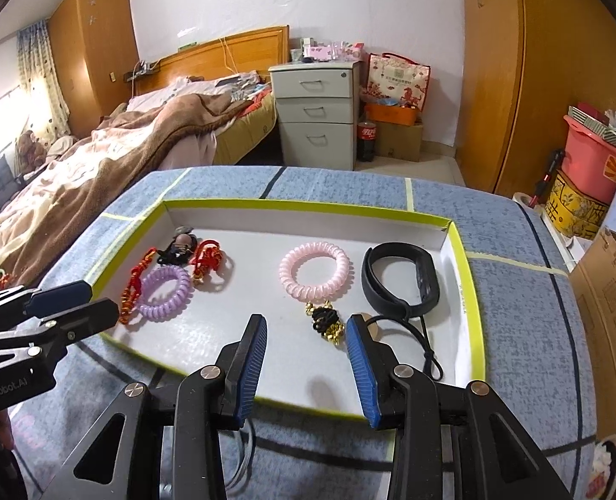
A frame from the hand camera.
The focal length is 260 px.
distance the surface at x=418, y=76 and the green-rimmed white tray @ x=306, y=206 Answer: Close to 1.379 meters.
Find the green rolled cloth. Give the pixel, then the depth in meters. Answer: No green rolled cloth in view, so I can't say.
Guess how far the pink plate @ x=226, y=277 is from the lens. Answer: I'd need a view that shows the pink plate, and this one doesn't.
Can you see the black wristband? True or false? Answer: True
